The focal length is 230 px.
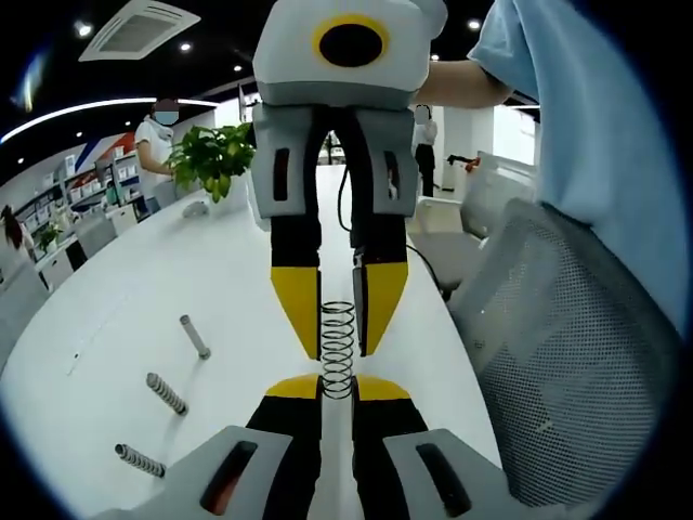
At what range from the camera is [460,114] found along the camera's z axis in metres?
3.365

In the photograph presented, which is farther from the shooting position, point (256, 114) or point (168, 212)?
point (168, 212)

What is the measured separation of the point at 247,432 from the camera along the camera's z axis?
2.02 inches

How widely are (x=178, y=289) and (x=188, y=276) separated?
0.133ft

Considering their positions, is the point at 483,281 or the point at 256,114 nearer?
the point at 256,114

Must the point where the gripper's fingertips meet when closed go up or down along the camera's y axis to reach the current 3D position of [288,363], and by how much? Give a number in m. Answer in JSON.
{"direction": "down", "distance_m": 0.037}

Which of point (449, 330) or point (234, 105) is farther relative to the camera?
point (234, 105)

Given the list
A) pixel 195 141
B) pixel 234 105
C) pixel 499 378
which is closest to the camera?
pixel 499 378

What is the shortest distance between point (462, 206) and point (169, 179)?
1774 millimetres

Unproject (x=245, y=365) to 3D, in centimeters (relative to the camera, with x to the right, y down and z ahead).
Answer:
(-10.0, 10.1, 20.9)

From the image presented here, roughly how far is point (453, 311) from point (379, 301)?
0.708 feet

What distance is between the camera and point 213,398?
0.172 metres

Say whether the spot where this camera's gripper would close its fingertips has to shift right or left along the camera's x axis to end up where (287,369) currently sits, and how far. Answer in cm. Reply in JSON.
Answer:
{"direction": "left", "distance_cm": 5.7}

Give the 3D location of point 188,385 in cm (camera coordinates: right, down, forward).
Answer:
(-16.1, 12.3, 17.9)

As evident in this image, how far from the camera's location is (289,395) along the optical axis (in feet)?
0.257

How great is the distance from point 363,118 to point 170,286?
41.8cm

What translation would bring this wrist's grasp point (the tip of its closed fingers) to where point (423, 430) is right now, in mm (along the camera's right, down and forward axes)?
(22, -8, -60)

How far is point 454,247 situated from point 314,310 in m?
1.087

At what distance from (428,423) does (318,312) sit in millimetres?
148

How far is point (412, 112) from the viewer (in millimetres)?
100

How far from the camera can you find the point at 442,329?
0.799ft

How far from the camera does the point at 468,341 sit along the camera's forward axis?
24.5 cm

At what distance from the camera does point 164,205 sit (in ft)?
3.508

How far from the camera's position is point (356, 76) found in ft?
0.236

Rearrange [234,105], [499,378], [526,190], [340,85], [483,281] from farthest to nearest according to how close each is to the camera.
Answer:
1. [234,105]
2. [526,190]
3. [483,281]
4. [499,378]
5. [340,85]

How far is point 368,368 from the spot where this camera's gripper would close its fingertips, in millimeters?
101

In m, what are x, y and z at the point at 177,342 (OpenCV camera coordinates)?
(-0.211, 0.095, 0.228)
